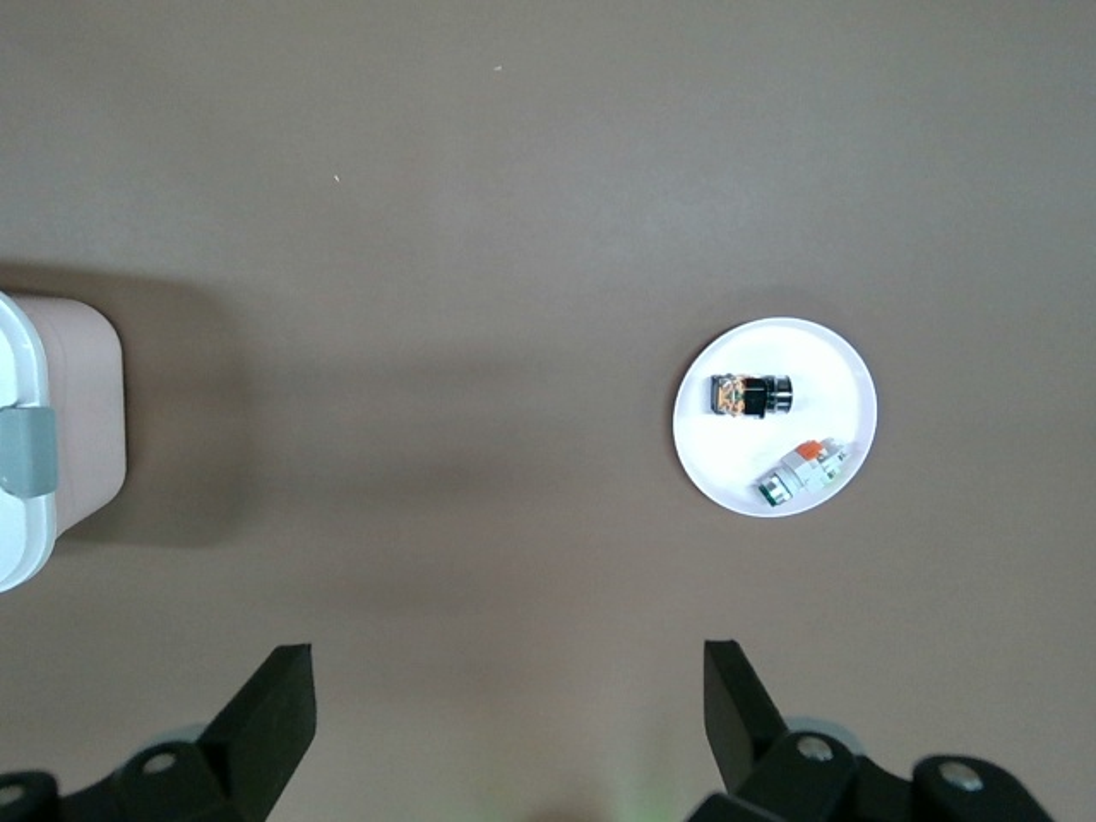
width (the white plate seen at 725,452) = 18.5 cm
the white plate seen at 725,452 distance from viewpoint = 61.8 cm
